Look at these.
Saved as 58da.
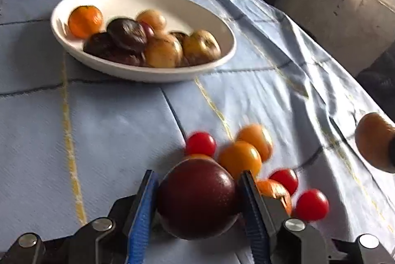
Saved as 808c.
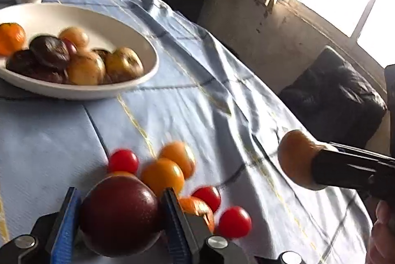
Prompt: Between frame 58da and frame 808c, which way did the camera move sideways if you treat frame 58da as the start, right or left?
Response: right

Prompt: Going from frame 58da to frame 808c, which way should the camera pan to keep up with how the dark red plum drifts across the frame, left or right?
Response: left

